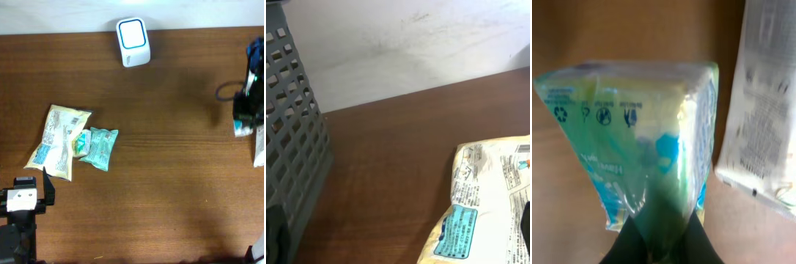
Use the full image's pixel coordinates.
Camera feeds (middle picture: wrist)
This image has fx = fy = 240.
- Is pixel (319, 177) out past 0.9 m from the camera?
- No.
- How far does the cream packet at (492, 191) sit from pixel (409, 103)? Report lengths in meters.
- The distance is about 0.369 m.
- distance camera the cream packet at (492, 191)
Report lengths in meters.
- 0.256 m from the camera.
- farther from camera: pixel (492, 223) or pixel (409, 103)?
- That would be pixel (409, 103).
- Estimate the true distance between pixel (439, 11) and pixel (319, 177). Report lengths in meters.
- Around 0.431 m, point to point.
